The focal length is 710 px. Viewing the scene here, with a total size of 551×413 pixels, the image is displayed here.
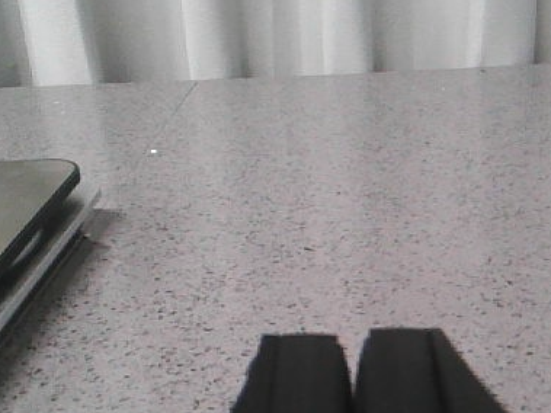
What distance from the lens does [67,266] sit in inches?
14.43

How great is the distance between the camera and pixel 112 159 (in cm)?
50.9

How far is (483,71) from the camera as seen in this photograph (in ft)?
2.13

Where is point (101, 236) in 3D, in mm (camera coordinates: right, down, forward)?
(-93, 16, 395)

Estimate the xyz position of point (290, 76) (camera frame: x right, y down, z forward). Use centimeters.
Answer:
(1.5, -13.1, 71.6)

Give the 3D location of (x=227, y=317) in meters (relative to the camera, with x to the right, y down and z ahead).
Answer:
(-0.020, 0.048, 0.311)

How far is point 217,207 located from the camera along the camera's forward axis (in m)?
0.42

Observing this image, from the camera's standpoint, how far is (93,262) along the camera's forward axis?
0.37 metres

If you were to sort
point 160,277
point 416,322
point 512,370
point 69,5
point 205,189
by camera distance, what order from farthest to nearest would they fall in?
point 69,5 → point 205,189 → point 160,277 → point 416,322 → point 512,370

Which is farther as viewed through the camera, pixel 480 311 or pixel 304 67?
pixel 304 67

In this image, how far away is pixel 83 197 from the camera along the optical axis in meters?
0.39

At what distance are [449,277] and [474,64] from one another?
1.342 ft

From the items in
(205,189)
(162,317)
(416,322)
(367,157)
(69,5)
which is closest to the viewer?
(416,322)

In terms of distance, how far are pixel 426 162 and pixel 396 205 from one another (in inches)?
2.73

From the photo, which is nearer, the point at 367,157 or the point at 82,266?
the point at 82,266

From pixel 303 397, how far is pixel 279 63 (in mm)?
642

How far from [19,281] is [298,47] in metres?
0.45

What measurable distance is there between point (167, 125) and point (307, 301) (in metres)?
0.29

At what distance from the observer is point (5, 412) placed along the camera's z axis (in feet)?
0.89

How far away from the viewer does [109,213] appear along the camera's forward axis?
1.387 feet

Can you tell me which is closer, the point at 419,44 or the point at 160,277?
the point at 160,277

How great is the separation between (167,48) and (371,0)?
8.04 inches

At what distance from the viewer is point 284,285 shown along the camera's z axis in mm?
330
